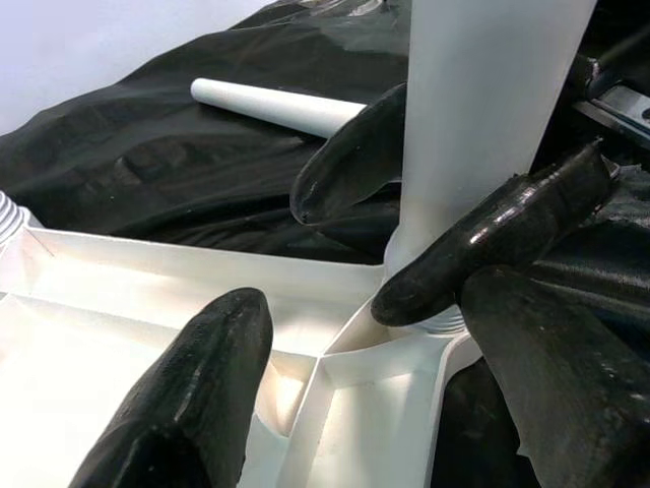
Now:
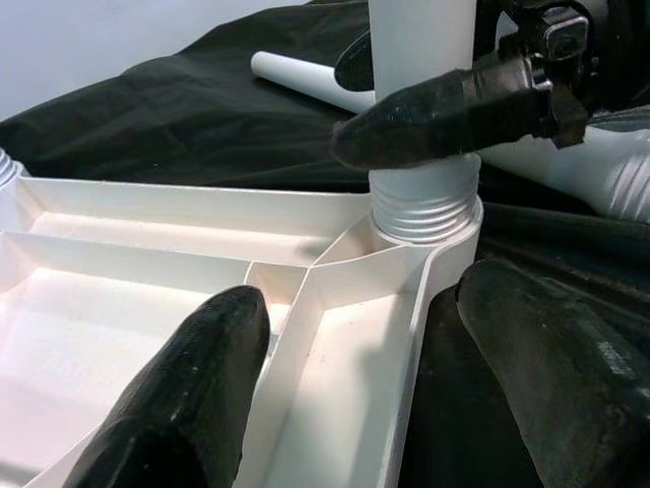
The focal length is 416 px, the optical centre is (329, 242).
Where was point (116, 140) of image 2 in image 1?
[68, 180]
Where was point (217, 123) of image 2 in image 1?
[166, 152]
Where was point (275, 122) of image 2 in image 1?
[221, 144]
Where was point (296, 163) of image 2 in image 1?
[245, 181]
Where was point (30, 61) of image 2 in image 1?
out of view
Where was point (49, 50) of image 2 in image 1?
out of view
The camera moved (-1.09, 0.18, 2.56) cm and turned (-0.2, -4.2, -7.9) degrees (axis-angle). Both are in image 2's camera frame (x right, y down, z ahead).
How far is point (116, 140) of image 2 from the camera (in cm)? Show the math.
Match in image 1: (68, 180)
Lens distortion: small
Without the rotation = (68, 180) rotated by (0.2, 4.2, 7.9) degrees = (119, 149)
Parallax in y = 149 − 140 = 9 px, too small to triangulate
Depth ≈ 35.7 cm
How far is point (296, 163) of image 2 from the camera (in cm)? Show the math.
Match in image 1: (245, 181)
Lens distortion: small
Without the rotation = (245, 181) rotated by (0.2, 4.2, 7.9) degrees = (285, 171)
Parallax in x = 285 − 296 = -11 px
Pixels from centre = 285 − 329 = -44 px
Depth = (focal length × move right − pixels from centre × move ahead) ÷ parallax = (416 × (-1.09) − (-44) × 2.56) ÷ (-11) = (-453.44 − (-112.64)) ÷ (-11) = -340.8 ÷ (-11) = 31.0 cm
